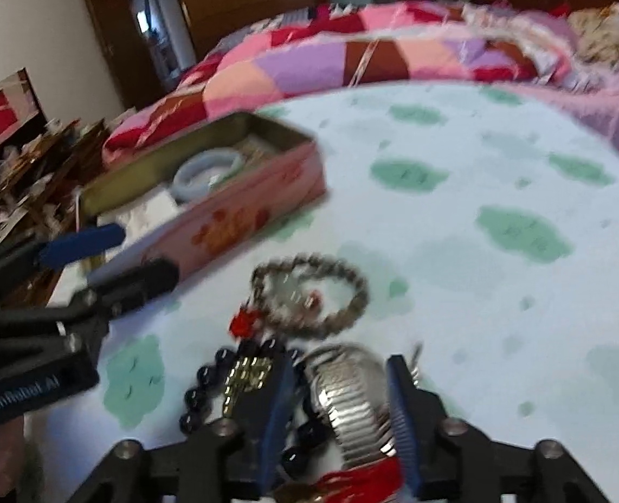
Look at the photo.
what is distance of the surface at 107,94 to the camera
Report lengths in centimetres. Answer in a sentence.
Seen from the camera, the surface at 107,94 lies at a depth of 251.1 centimetres.
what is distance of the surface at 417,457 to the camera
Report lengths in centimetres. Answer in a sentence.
Seen from the camera, the surface at 417,457 lies at a depth of 5.7 centimetres.
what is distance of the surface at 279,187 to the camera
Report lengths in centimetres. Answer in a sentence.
Seen from the camera, the surface at 279,187 lies at a depth of 23.9 centimetres.
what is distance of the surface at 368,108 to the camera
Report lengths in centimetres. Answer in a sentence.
Seen from the camera, the surface at 368,108 lies at a depth of 36.4 centimetres.
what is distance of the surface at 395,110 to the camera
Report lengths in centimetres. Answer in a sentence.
Seen from the camera, the surface at 395,110 lies at a depth of 34.7 centimetres.
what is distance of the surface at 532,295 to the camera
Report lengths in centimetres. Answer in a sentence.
Seen from the camera, the surface at 532,295 lies at a depth of 15.6 centimetres.
